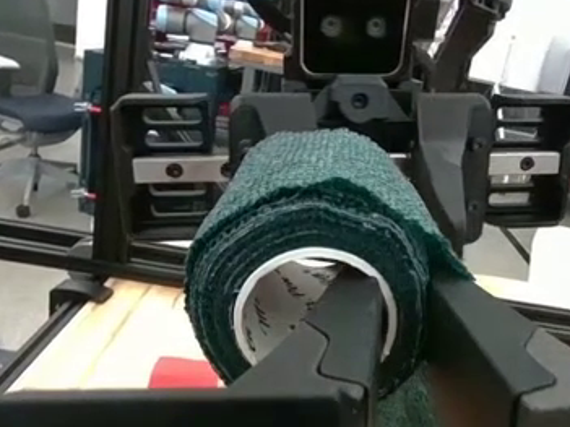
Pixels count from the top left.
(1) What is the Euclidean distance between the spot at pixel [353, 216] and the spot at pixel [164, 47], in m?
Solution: 2.468
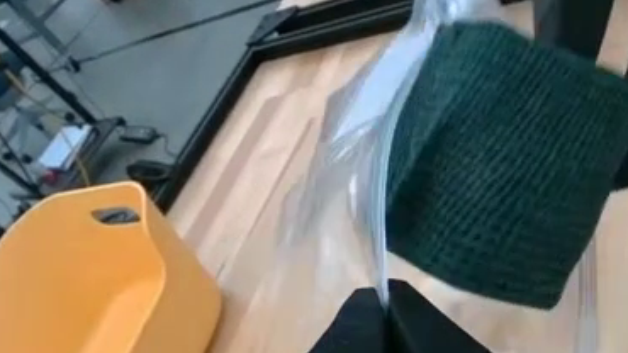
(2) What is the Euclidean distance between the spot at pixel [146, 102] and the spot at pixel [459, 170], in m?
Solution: 3.281
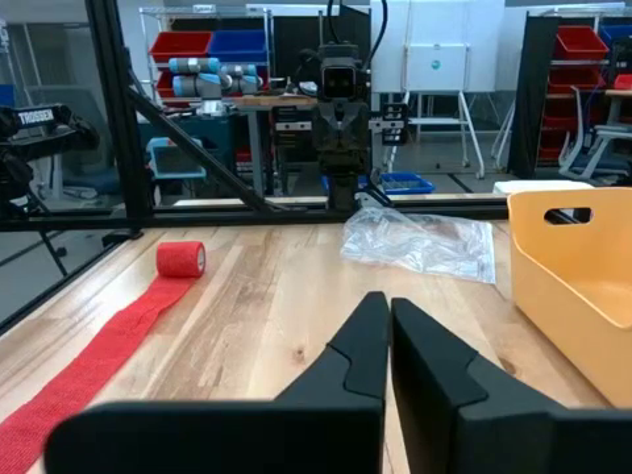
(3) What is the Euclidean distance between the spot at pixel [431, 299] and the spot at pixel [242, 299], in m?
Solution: 0.219
